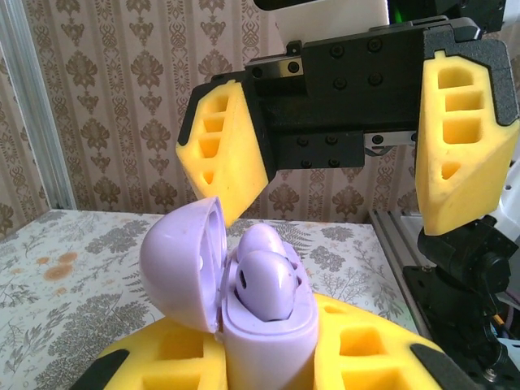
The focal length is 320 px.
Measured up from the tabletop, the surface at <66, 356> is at 0 mm.
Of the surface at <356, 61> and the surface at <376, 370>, the surface at <376, 370> is lower.
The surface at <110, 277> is 0 mm above the tabletop.
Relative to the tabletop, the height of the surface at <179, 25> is 369 mm.
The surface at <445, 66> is 311 mm above the tabletop.
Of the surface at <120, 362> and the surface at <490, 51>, the surface at <490, 51> is higher.
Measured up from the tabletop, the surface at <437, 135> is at 292 mm.
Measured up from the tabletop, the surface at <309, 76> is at 306 mm.
